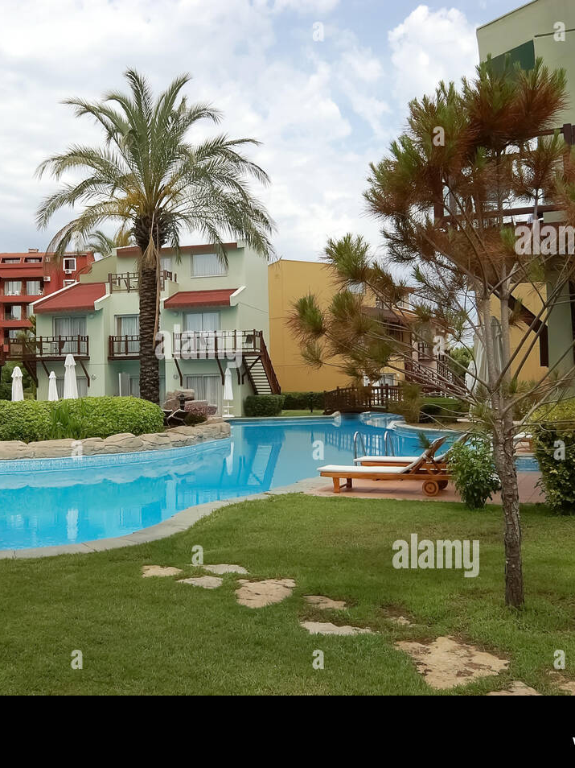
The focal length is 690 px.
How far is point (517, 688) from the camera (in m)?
3.967
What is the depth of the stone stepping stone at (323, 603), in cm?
569.9
